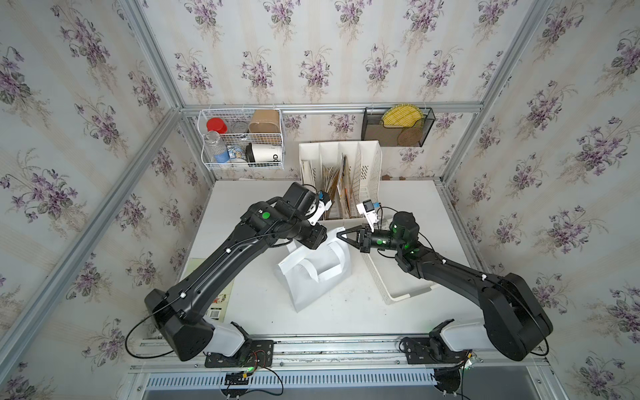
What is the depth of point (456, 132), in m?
1.059
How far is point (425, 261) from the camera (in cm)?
60.5
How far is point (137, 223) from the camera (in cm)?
77.2
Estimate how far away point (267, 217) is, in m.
0.472
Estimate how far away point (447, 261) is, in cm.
57.9
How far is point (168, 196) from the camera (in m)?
0.925
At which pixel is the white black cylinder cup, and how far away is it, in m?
(254, 153), 0.936 m
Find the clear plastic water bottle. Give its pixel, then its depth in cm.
(219, 151), 92.4 cm
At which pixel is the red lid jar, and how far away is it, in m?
(217, 124), 0.933 m
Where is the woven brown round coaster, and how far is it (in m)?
(408, 137), 0.990 m
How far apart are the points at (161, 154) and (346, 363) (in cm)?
94.2
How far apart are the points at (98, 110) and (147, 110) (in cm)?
19.1
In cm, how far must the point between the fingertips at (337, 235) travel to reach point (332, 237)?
1.7
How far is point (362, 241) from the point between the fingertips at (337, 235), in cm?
7.9
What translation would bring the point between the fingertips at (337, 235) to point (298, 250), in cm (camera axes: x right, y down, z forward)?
-11.3, 3.7, -5.4
